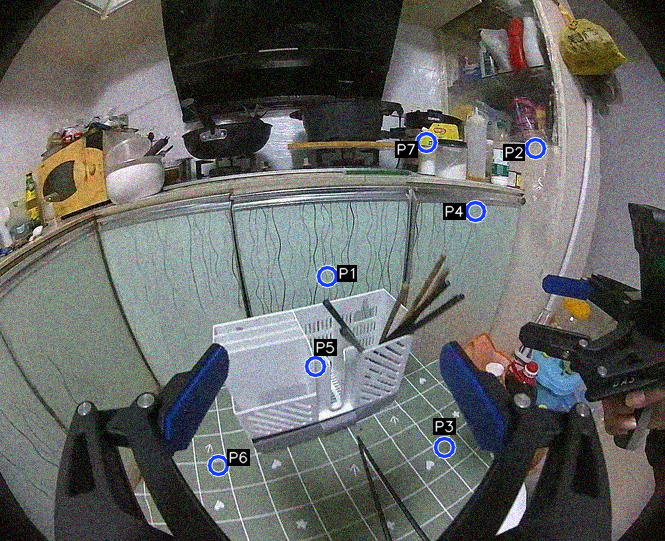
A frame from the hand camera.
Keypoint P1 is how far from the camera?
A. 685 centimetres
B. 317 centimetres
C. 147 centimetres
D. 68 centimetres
D

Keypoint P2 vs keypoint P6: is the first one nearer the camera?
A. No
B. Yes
A

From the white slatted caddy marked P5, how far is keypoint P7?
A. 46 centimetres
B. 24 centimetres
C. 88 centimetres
C

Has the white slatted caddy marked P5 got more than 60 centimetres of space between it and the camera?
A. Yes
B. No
B

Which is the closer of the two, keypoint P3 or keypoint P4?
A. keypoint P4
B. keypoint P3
B

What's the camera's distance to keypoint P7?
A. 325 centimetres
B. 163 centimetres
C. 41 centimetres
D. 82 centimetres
D

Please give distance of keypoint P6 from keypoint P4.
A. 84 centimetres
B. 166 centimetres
A

